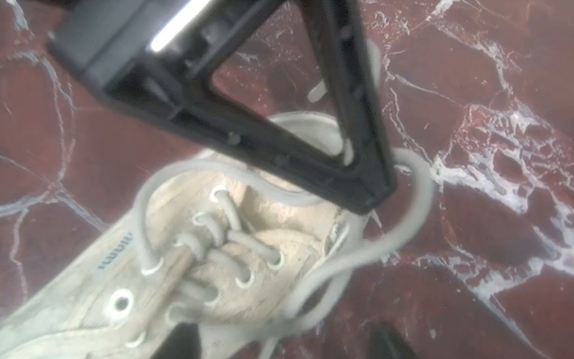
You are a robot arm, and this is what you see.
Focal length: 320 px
Operator: What depth does the camera see the surface at (353, 207) at?
Robot: 9.8 cm
Operator: Measure how far the surface at (160, 270) and the surface at (515, 183) are from each other.
Robot: 24.8 cm
Operator: Tell me if the surface at (543, 104) is nearer to the camera than 51 cm.
Robot: yes
Operator: What is the distance between the camera and the surface at (97, 319)?
Robot: 11.8 cm
Operator: The surface at (515, 183) is how far from the camera?
Robot: 24.4 cm
Operator: For my depth test, please say which of the surface at (538, 237) and the surface at (160, 270) is the farther object.
Robot: the surface at (538, 237)
Operator: For the log: distance between the surface at (353, 207) and the surface at (97, 319)?
Robot: 9.7 cm
